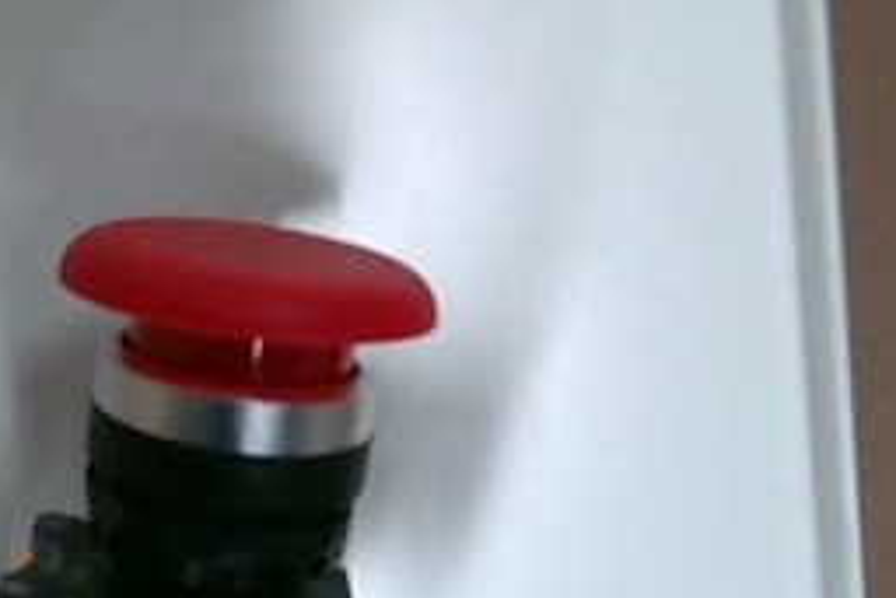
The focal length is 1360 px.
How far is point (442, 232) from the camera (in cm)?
19.9
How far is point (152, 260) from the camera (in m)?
0.133
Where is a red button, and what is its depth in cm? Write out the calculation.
Location: (239, 288)
Edge pixels: (72, 288), (427, 328)
Span in pixels = sqrt((427 - 72)^2 + (328 - 288)^2) = 357 px
True span: about 3.6 cm
Distance = focal length * true span / span in pixels = 1360 * 3.6 / 357 = 13.7 cm
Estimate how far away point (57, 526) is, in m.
0.149
